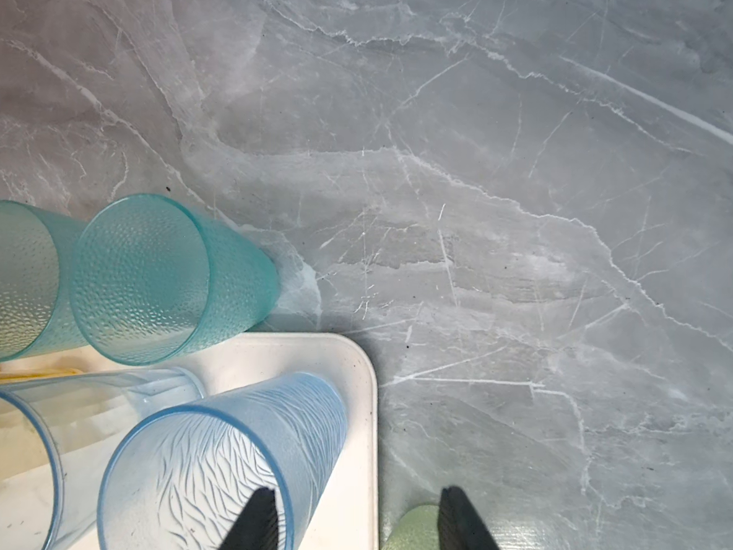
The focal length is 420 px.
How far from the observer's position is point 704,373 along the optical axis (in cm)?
26.3

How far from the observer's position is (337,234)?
307 millimetres

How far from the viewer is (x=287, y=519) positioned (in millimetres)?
157

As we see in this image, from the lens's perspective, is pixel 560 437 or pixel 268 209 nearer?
pixel 560 437

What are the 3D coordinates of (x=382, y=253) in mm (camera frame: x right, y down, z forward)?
(11, -15, 301)

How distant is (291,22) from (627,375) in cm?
33.7

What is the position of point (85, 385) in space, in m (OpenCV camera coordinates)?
(-0.147, 0.054, 0.217)

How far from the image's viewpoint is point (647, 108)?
27.7cm

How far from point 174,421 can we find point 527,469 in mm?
220

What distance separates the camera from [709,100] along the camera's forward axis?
0.271m

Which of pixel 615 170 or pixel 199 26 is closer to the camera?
pixel 615 170

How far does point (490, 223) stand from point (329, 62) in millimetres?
166

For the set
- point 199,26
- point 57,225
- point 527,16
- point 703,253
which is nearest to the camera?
point 57,225

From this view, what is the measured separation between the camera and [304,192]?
1.027 ft

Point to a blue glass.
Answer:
(209, 491)

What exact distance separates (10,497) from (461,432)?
264 millimetres

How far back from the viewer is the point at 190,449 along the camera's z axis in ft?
0.731

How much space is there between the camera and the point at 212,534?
0.705ft
